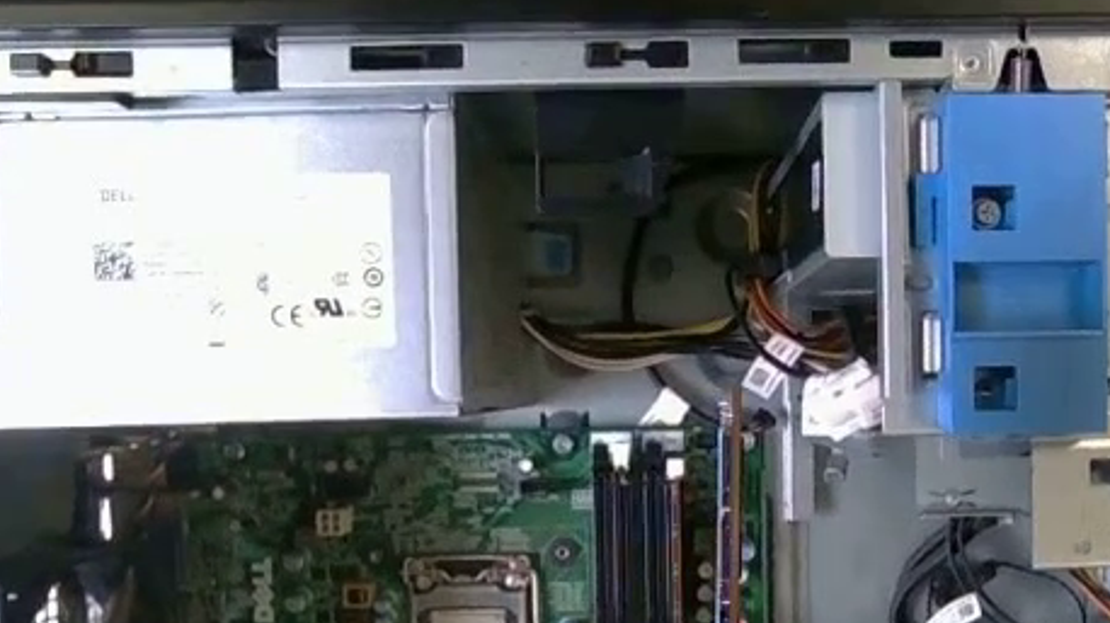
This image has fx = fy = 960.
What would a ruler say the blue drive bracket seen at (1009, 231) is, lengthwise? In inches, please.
3.2 in, roughly.
